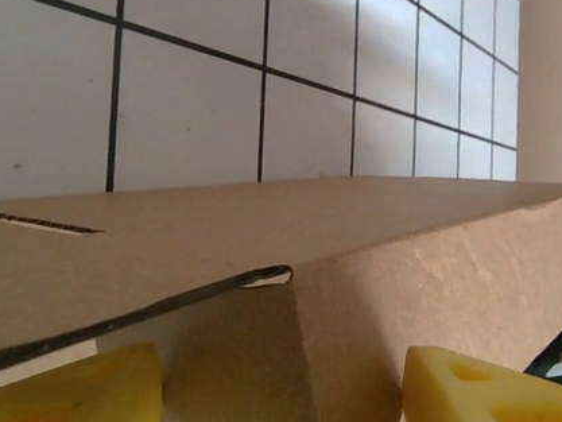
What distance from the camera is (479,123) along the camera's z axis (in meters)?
0.58

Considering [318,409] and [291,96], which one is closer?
[318,409]

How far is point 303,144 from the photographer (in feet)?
1.14

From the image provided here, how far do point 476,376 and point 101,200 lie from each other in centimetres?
16.7

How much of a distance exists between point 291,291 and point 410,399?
0.03m

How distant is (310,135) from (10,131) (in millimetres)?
194

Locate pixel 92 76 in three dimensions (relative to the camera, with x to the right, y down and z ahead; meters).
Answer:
(-0.082, -0.059, 0.228)

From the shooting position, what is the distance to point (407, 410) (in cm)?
9.4

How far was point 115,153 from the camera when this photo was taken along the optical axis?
0.786 feet

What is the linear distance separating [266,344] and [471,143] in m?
0.54

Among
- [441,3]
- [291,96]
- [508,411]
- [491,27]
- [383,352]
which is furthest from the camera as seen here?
[491,27]

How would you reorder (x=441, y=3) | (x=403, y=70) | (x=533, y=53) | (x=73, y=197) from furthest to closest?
(x=533, y=53) > (x=441, y=3) > (x=403, y=70) > (x=73, y=197)

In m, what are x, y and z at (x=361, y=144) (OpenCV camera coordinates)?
(0.061, -0.050, 0.401)

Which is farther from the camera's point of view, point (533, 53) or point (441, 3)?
point (533, 53)

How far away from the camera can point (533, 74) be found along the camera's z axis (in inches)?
29.19

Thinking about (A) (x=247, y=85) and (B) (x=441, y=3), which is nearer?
(A) (x=247, y=85)

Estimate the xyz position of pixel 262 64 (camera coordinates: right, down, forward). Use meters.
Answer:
(-0.011, -0.087, 0.311)

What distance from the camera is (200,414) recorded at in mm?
93

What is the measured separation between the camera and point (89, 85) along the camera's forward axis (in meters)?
0.23

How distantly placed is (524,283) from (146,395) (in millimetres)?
123

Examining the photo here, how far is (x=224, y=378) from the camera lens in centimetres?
8.9

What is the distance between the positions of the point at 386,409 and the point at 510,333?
0.07m

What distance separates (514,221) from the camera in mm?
160
